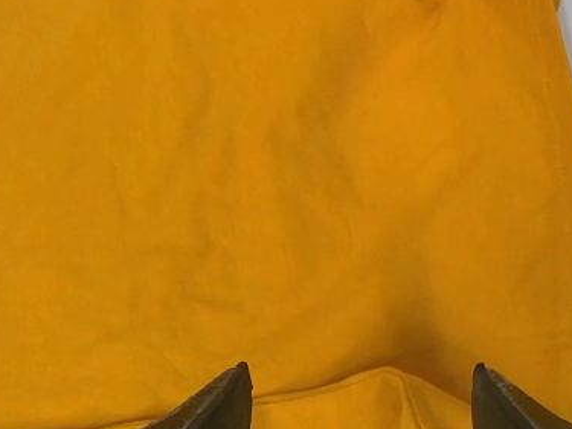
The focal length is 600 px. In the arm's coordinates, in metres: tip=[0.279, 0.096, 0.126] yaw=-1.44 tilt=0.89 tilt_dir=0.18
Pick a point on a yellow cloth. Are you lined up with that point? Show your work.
Yellow cloth: pixel (182, 153)
Spot straight below the gripper: (377, 354)
Gap right in the image: about -0.086 m
Gap up in the image: about 0.089 m
Image right, in the arm's axes = (cos(yaw), sin(yaw)) = (cos(-1.44), sin(-1.44)) = (0.130, -0.991)
Image up, in the arm's axes = (-sin(yaw), cos(yaw)) = (0.991, 0.130)
Move = gap right * image right + gap up * image up = -0.086 * (0.130, -0.991) + 0.089 * (0.991, 0.130) = (0.077, 0.097) m
Target = tip + move = (0.279, 0.096) + (0.077, 0.097) = (0.356, 0.193) m
Distance to move = sqrt(0.077^2 + 0.097^2) = 0.124 m
Lined up (within 0.02 m)? 0.124 >= 0.02, so no
